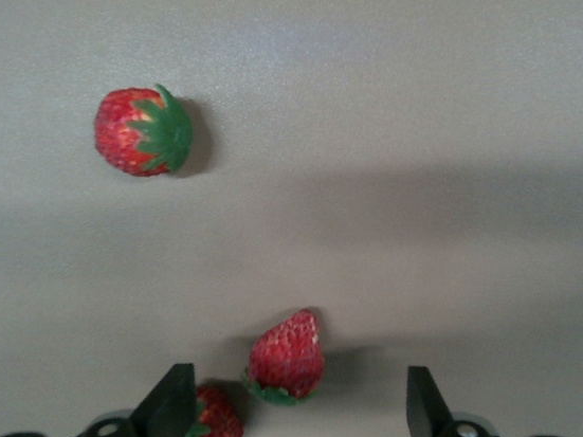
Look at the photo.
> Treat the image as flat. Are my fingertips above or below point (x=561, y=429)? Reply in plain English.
The fingertips appear above point (x=561, y=429) in the image.
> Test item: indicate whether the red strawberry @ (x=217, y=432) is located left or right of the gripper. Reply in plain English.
Relative to my fingers, the red strawberry @ (x=217, y=432) is on my left.
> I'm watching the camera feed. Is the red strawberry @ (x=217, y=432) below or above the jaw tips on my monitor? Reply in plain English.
The red strawberry @ (x=217, y=432) appears below the jaw tips in the shot.
